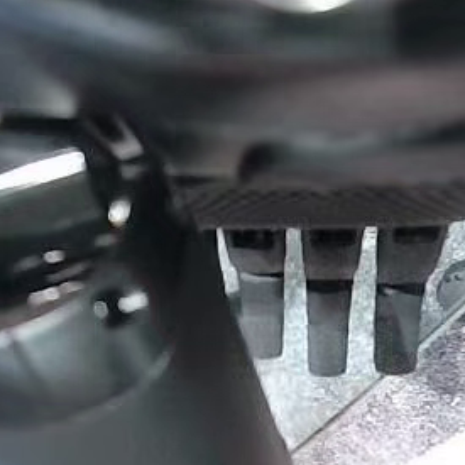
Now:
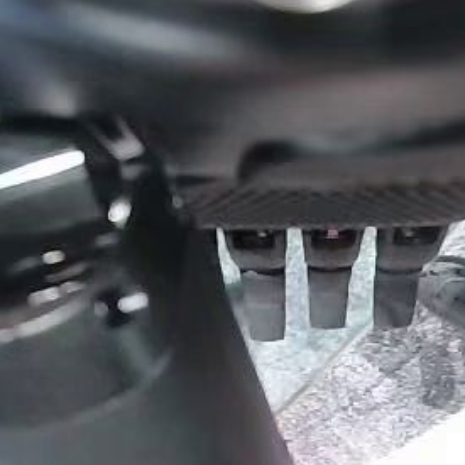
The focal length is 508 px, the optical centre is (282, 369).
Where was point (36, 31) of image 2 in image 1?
on the gripper
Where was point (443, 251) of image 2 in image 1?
out of view
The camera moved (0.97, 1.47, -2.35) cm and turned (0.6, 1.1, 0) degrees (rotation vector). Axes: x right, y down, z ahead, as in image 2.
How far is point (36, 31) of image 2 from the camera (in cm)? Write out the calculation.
Same point in image 1: it moves with the camera, so can't triangulate
Depth by eye ≈ 4.0 cm
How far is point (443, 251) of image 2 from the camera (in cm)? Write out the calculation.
Same point in image 1: out of view, so can't triangulate
Depth by eye ≈ 58.4 cm
